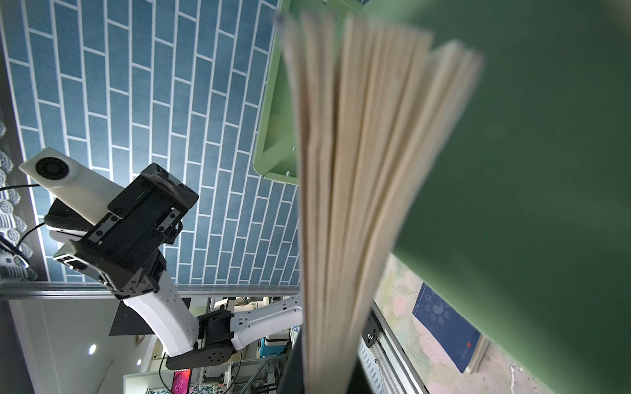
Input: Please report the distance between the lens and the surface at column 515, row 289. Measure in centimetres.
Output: 9.0 centimetres
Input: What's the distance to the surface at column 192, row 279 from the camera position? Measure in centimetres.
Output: 78.6 centimetres
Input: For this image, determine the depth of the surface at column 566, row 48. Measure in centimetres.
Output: 8.4 centimetres
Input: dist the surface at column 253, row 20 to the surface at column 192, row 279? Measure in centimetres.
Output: 76.7 centimetres
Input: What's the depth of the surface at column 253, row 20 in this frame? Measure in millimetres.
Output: 536 millimetres
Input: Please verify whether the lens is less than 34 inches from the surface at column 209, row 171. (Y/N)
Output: Y
